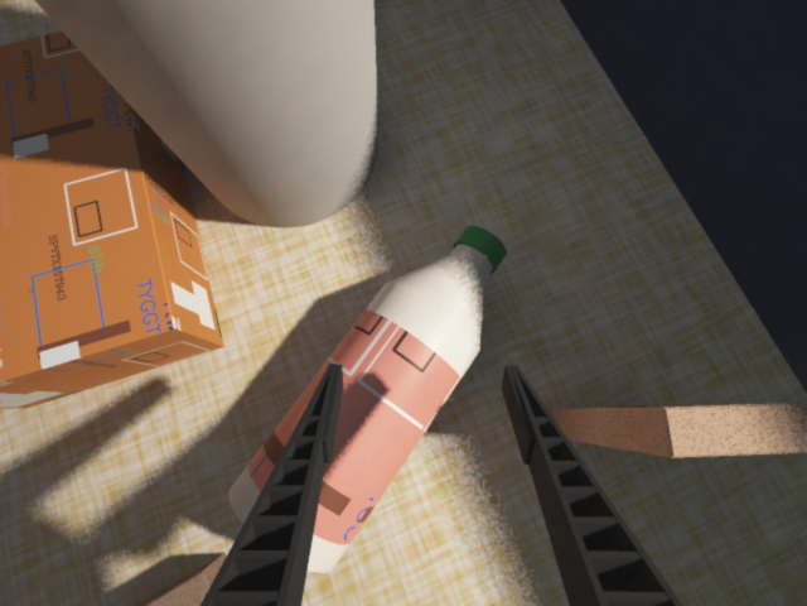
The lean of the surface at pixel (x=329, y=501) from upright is 67°.
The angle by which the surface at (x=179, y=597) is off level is 0°.
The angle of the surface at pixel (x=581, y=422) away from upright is 0°.
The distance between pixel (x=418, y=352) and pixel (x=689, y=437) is 116 mm.
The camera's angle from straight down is 14°.
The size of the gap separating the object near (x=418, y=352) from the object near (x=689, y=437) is 59 mm.
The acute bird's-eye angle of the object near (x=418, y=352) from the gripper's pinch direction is 55°.
